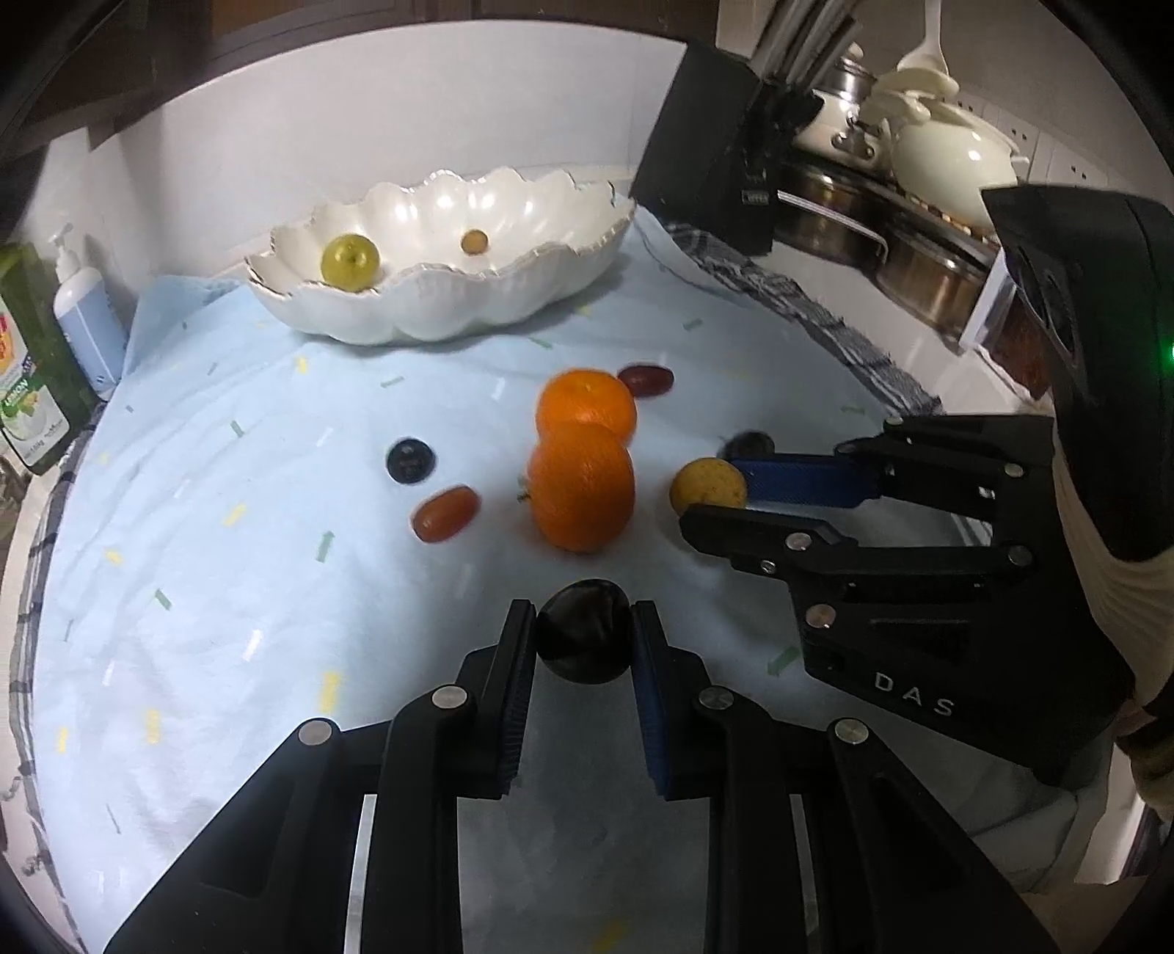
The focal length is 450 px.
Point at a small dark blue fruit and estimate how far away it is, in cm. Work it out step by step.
Position in the image: (409, 461)
Opposite edges: (393, 479), (427, 444)
Size in pixels = √((427 − 393)² + (479 − 444)²) = 49 px
Actual size ≈ 2.1 cm
Distance = focal length × actual size / size in pixels = 450 × 2.1 / 49 = 19.3 cm
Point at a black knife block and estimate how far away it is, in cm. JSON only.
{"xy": [723, 130], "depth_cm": 29.2}
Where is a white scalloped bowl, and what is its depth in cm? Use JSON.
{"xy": [552, 230], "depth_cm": 33.4}
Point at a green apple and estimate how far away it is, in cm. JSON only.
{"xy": [352, 256], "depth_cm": 26.7}
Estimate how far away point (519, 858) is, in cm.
10.0
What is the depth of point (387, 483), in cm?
18.8
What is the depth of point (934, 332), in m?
0.361
